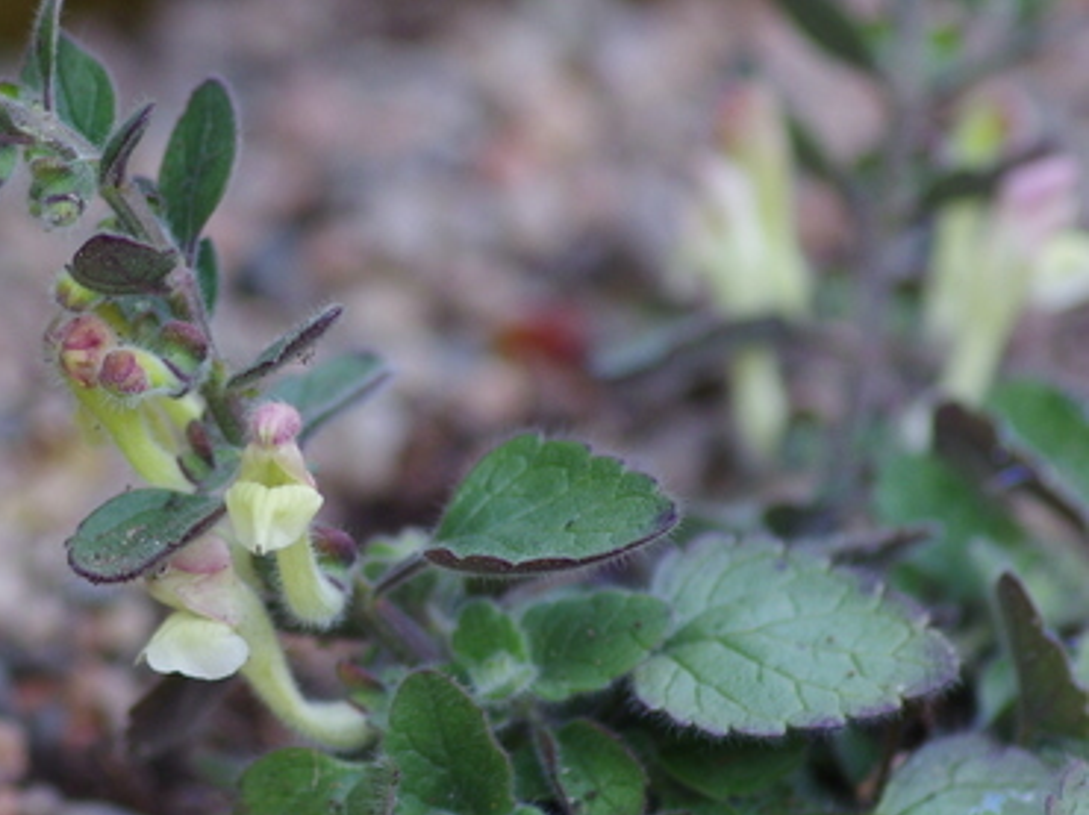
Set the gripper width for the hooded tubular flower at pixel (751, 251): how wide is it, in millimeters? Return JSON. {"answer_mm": 11}
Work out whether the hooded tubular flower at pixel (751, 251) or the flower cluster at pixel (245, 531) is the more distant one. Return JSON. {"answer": "hooded tubular flower"}
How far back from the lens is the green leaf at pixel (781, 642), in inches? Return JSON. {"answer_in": 8.8}
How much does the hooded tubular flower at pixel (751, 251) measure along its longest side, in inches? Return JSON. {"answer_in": 1.4}
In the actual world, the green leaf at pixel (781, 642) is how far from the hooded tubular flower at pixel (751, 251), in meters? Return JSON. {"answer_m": 0.086}
